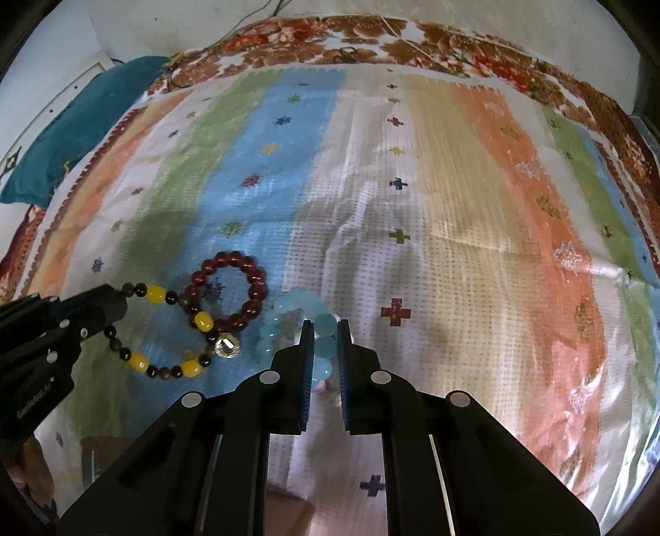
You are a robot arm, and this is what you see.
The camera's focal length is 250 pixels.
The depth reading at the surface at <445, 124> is 260 millimetres.
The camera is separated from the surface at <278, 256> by 190 millimetres.
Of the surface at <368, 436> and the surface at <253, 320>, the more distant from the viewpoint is the surface at <253, 320>.
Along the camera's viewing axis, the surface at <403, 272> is 172 millimetres out.
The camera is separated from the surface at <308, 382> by 83 millimetres.
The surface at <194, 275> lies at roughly 188 millimetres from the camera.
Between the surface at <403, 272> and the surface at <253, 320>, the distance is 110 millimetres.
